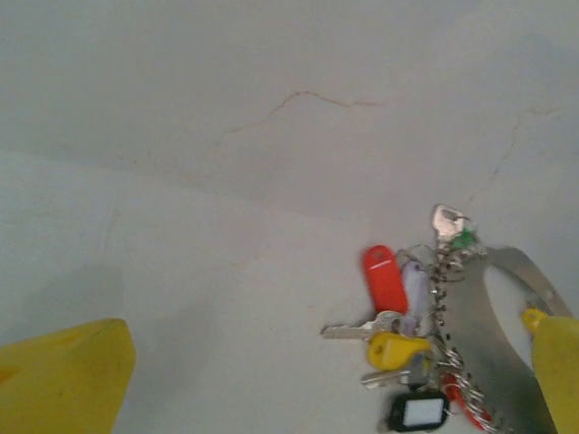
**Question:** If this photo were flipped top to bottom, which half would the yellow-tagged key @ x=391, y=352 appear in, right or left?
**Answer:** right

**Question:** Which image half, left or right, should the arm drop a lid in so it is on the other side from the yellow-tagged key @ x=391, y=352?
**Answer:** left

